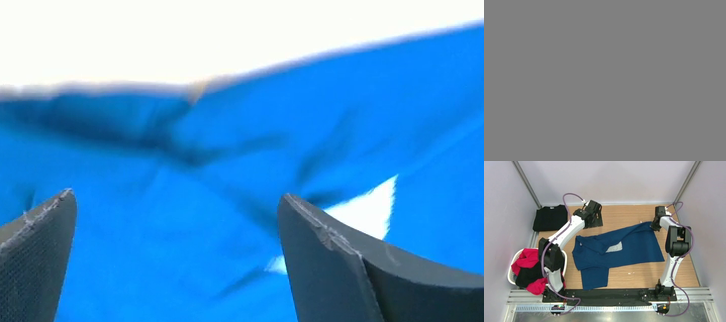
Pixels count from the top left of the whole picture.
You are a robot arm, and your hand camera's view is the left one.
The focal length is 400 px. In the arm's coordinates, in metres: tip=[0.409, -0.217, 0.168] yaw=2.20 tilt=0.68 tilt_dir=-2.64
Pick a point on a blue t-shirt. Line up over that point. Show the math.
Blue t-shirt: pixel (169, 169)
Going straight down, the gripper lands at: (160, 134)
Offset right in the image ~ 0.008 m
Offset up in the image ~ -0.027 m
Image right, in the arm's axes = (cos(yaw), sin(yaw)) = (cos(2.20), sin(2.20)) = (-0.589, 0.808)
Image up, in the arm's axes = (-sin(yaw), cos(yaw)) = (-0.808, -0.589)
Move = offset right * image right + offset up * image up = 0.008 * (-0.589, 0.808) + (-0.027) * (-0.808, -0.589) = (0.017, 0.022) m
Target = tip + move = (0.409, -0.217) + (0.017, 0.022) = (0.426, -0.195) m
Distance to move = sqrt(0.017**2 + 0.022**2) = 0.028 m
Lined up before moving (within 0.02 m)? 0.028 >= 0.02, so no
